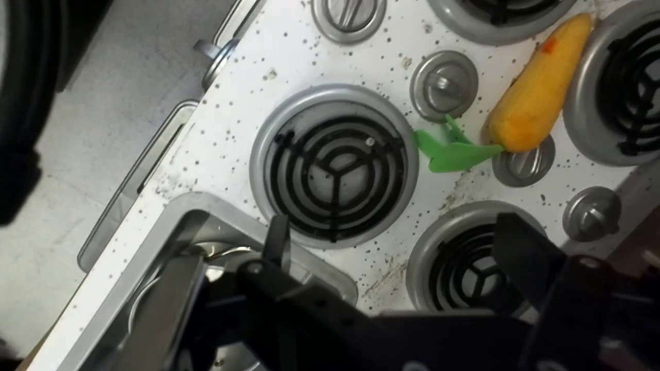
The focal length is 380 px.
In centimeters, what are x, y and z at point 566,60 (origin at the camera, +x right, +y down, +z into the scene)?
(17.7, -9.5, 28.4)

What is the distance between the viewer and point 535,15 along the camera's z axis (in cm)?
28.3

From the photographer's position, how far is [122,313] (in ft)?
1.089

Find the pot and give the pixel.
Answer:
(214, 271)

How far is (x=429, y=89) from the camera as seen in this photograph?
0.299 meters

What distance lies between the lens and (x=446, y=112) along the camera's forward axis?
30.7 cm

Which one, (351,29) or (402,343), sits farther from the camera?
(351,29)

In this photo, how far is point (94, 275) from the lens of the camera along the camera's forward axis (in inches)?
12.37

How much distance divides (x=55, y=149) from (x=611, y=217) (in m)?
0.977

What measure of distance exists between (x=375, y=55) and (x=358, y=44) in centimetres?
1.6

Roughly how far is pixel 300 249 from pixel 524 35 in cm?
25.1

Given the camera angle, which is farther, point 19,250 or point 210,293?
point 19,250

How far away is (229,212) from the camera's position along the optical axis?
1.032 ft

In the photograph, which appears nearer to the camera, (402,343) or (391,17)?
(402,343)

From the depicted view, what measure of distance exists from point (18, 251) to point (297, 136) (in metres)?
0.929

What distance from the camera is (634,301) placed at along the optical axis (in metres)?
0.111

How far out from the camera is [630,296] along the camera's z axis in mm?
112

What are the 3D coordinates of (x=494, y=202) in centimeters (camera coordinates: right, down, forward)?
(14.7, 1.5, 33.9)
